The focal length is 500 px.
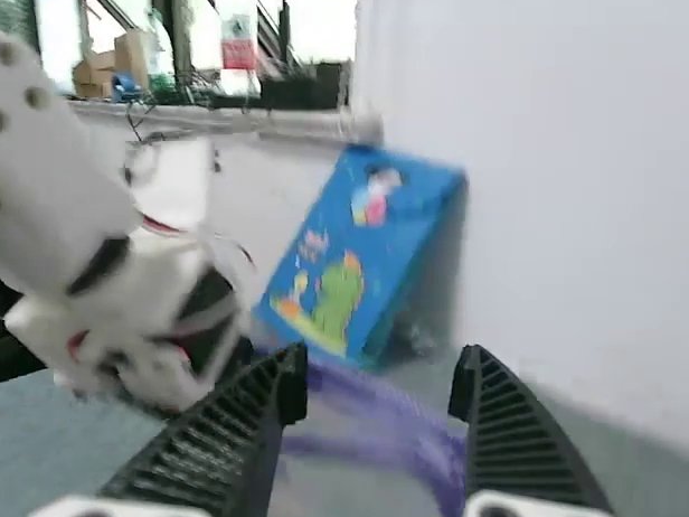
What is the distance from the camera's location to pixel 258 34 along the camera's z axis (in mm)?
975

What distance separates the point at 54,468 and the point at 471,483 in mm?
453

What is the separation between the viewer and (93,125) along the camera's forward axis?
165.7cm

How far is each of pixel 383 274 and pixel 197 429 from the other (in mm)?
456

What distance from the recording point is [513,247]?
1.701ft

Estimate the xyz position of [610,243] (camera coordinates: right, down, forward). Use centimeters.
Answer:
(23.5, -1.3, 44.5)

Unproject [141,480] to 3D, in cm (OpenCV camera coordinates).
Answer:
(-3.2, 3.5, 8.0)

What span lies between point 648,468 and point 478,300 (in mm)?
220

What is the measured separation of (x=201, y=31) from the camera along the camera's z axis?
1491 millimetres

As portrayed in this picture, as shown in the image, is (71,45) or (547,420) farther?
(71,45)

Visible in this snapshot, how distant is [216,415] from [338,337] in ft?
1.502

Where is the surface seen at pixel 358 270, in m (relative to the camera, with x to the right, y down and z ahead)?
(0.016, 0.013, 0.573)

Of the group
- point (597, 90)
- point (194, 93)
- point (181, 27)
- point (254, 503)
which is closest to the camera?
point (254, 503)

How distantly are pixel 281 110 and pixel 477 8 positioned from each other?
14.38 inches

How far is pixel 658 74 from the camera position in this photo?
0.400 m

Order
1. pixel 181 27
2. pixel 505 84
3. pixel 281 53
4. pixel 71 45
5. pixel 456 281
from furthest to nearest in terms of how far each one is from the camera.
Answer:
pixel 71 45, pixel 181 27, pixel 281 53, pixel 456 281, pixel 505 84

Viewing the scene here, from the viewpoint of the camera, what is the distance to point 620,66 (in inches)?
16.55

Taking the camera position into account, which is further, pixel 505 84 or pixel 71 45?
pixel 71 45

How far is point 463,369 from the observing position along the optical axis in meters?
0.116

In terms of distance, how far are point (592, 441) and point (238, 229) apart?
2.395 ft

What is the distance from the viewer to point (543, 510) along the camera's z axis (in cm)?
7.1

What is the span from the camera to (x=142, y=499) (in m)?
0.076

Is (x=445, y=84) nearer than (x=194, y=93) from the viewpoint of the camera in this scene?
Yes
